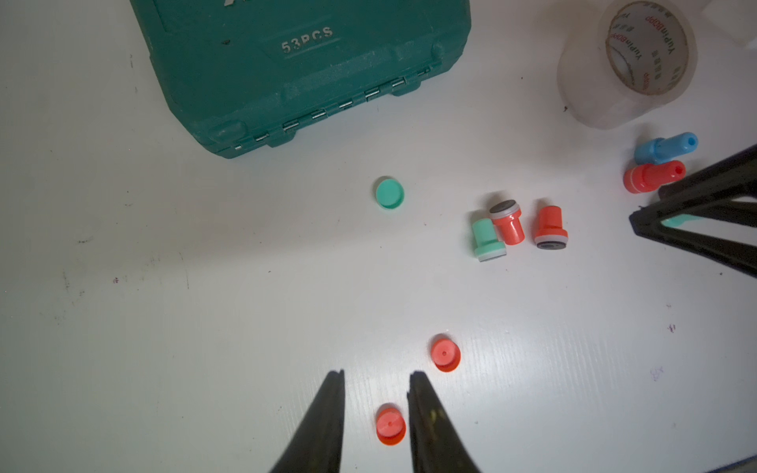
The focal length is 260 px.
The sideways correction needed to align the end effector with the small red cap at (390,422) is 0.5 inches to the right.
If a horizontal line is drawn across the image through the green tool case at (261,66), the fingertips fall below it.
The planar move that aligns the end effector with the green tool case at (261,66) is 3.3 inches to the left and 4.1 inches up.
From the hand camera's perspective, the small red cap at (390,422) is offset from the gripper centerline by 6.2 inches down.
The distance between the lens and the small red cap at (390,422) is 9.3 inches.
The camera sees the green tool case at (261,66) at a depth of 7.6 inches.
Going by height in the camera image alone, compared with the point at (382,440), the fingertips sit higher.
